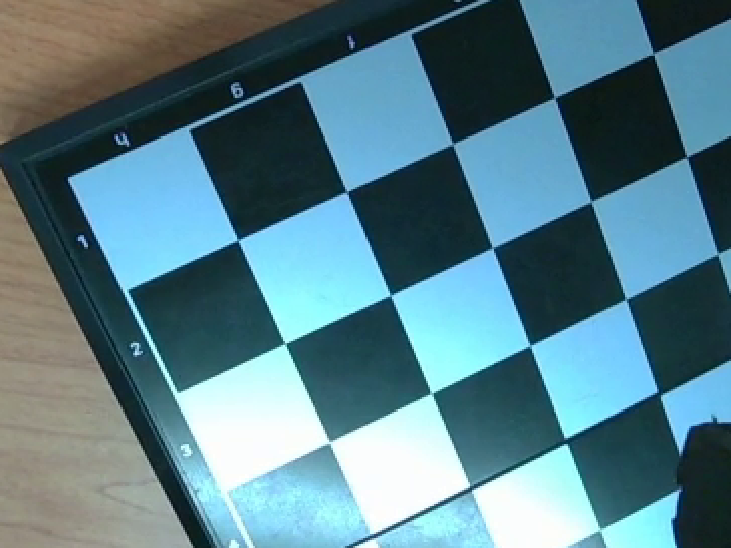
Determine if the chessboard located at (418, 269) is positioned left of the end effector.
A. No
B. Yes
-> A
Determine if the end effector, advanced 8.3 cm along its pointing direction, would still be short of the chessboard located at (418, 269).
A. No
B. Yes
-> B
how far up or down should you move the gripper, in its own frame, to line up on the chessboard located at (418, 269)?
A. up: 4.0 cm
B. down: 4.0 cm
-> B
